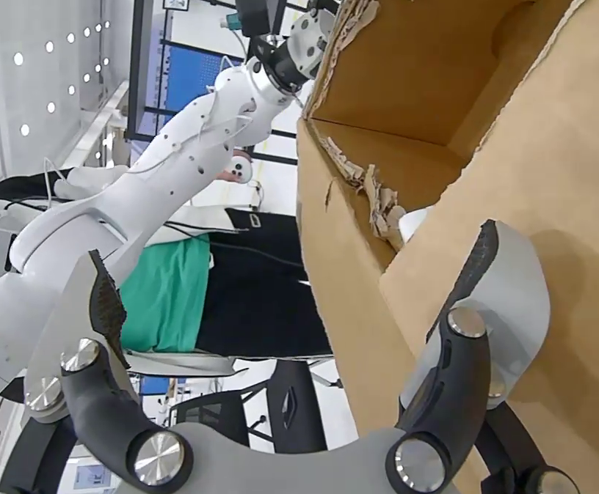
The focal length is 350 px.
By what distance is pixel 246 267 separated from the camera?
74.8cm

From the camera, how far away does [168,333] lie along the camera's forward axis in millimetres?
699

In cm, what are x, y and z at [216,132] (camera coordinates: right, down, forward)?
(-11.9, -15.1, 46.7)

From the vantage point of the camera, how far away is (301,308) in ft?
2.543

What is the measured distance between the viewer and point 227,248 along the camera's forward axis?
0.750 metres

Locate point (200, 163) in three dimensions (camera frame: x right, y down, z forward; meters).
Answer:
(-0.142, -0.110, 0.471)

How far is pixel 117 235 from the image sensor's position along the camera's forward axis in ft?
1.505

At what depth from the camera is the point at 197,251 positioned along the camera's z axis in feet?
2.368

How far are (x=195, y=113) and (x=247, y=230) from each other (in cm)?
35.8

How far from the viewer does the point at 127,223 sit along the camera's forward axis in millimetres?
458

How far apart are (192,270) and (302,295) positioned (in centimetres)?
23.4

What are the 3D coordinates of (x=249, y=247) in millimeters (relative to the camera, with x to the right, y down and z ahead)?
(-120, 4, 763)

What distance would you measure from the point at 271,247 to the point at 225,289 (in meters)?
0.132

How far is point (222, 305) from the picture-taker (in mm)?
726

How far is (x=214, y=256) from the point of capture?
74.0cm
